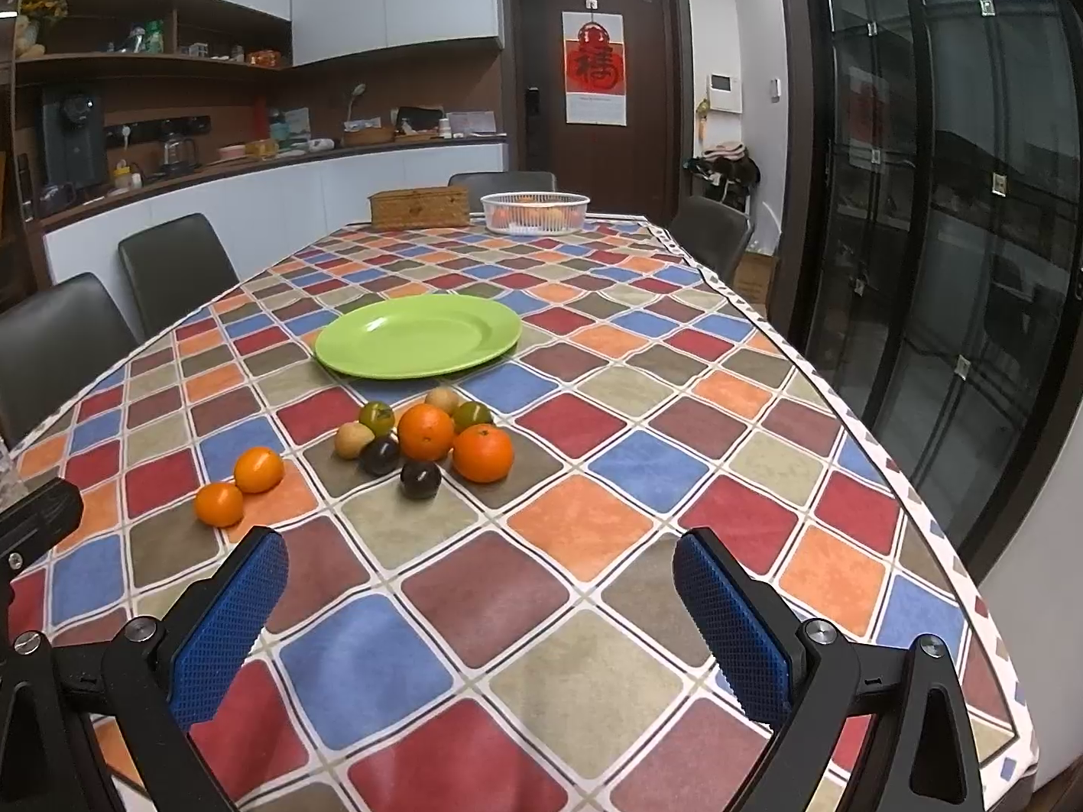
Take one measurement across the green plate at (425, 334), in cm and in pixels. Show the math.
Physical span ≈ 21.8 cm
Opposite edges: (315, 349), (520, 322)
Apparent span = √((520 - 315)² + (349 - 322)²) = 207 px
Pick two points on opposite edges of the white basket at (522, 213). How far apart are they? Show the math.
Physical span ≈ 23.2 cm
Opposite edges: (484, 213), (585, 213)
Apparent span = 585 - 484 = 101 px
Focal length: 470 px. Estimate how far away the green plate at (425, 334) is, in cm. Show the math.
Distance from the camera = focal length · physical span / apparent span = 470 · 21.8 / 207 = 49.5 cm
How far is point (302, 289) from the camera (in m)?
0.735
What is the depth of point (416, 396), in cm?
40.6
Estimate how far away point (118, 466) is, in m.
0.326
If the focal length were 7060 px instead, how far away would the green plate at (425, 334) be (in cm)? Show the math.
Distance from the camera = focal length · physical span / apparent span = 7060 · 21.8 / 207 = 743.5 cm
